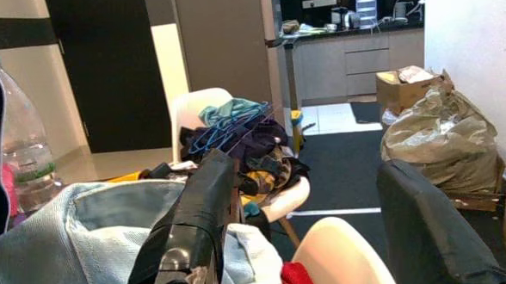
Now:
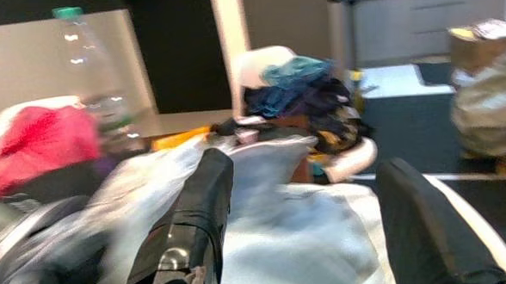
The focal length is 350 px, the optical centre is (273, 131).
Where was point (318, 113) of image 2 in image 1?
[255, 153]
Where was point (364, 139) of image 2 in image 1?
[300, 177]
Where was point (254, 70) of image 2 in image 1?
[192, 111]
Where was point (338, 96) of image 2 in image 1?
[273, 137]
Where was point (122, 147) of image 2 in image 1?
[45, 196]
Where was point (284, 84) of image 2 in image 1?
[221, 125]
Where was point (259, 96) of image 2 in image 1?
[196, 137]
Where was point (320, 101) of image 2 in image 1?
[256, 142]
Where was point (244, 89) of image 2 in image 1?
[182, 129]
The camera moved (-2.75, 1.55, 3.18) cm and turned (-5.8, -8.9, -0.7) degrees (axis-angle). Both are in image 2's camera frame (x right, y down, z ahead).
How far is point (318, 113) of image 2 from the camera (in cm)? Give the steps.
Match in image 1: (255, 153)
Lens distortion: small
With the camera's turn undone = (255, 153) rotated by (5.8, 8.9, 0.7) degrees = (309, 118)
Parallax in x = 309 - 318 = -9 px, too small to triangulate
Depth ≈ 110.8 cm
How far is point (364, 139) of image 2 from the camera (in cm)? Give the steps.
Match in image 1: (300, 177)
Lens distortion: small
With the camera's turn undone = (300, 177) rotated by (5.8, 8.9, 0.7) degrees = (355, 143)
Parallax in x = 355 - 364 = -9 px, too small to triangulate
Depth ≈ 116.0 cm
